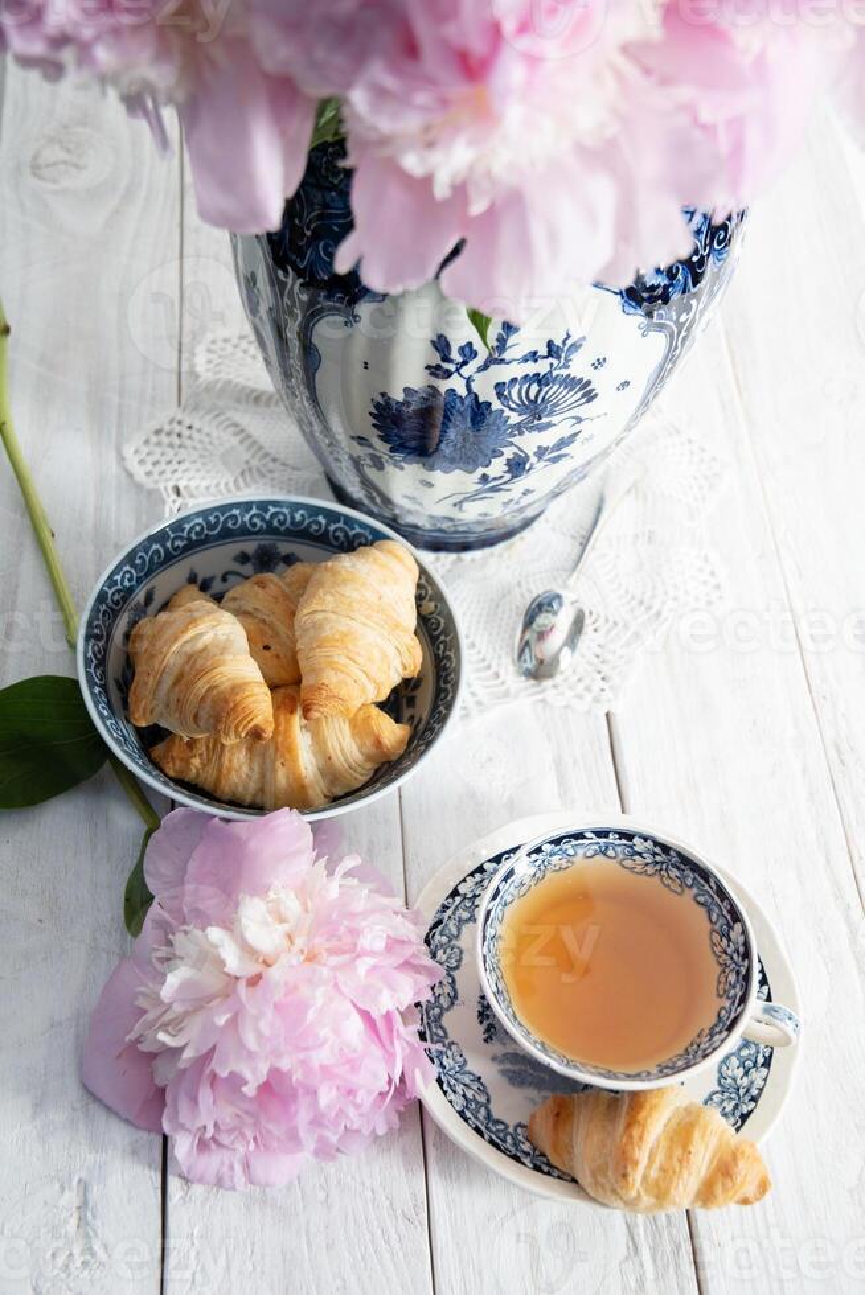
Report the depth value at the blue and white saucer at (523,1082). 71.1 centimeters
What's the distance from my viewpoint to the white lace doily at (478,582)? 87.5 centimeters
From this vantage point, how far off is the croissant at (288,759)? 73.6 centimeters
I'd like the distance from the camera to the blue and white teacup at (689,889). 72.1 centimeters
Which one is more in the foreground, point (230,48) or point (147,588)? point (230,48)
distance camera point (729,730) 83.4 centimeters
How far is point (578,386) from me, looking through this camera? 73.3 centimeters
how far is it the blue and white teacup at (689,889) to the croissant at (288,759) 15.2 centimeters
